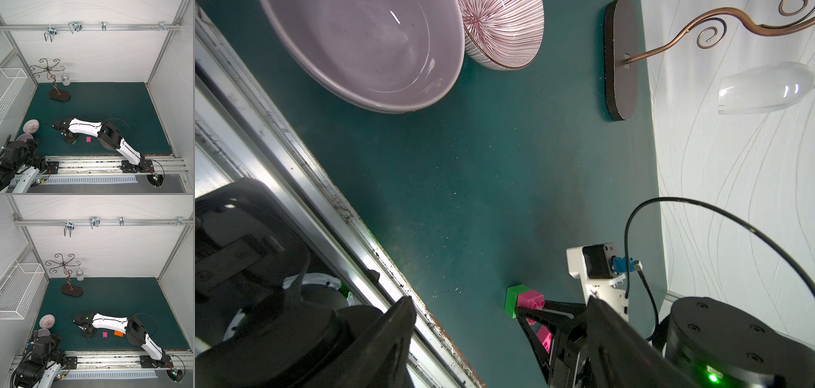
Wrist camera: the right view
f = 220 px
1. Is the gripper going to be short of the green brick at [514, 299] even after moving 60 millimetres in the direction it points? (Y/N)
Y
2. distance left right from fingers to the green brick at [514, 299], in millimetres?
17 millimetres right
